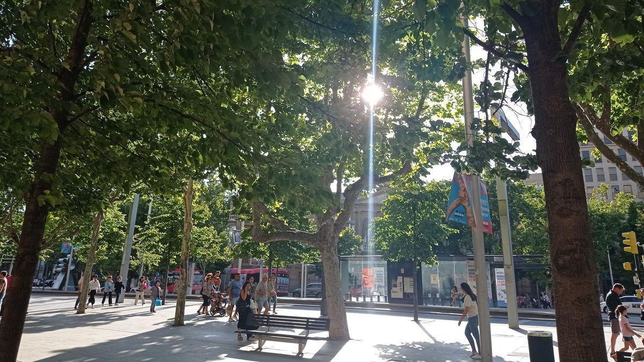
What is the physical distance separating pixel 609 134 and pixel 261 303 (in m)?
11.6

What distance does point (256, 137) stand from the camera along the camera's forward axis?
5.34 m

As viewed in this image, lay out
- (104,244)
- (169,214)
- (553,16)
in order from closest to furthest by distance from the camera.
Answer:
(553,16), (169,214), (104,244)

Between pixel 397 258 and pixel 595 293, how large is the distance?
60.4ft

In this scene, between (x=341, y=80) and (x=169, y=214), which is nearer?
(x=341, y=80)

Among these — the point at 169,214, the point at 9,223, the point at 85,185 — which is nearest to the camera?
the point at 85,185

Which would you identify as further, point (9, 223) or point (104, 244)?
point (104, 244)

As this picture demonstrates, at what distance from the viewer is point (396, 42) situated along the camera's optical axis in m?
7.02

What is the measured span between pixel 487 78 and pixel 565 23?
5.23 ft

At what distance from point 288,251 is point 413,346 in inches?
487

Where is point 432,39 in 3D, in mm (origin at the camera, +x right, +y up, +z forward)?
(1531, 1957, 5750)

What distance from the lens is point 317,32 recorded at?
19.0 ft

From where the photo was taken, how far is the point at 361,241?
51.1m

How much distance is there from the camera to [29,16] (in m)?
4.32

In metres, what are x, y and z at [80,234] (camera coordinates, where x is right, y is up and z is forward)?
(-13.69, -3.02, 23.62)

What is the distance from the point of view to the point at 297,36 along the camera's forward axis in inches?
251

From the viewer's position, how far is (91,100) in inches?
257

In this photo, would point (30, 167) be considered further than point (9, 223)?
No

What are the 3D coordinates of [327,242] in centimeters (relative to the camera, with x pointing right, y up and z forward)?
(15, -180, 1212)

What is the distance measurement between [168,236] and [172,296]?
1656cm

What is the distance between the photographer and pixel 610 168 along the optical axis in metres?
68.4

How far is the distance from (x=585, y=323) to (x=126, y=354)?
9.05 metres

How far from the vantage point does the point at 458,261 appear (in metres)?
26.0
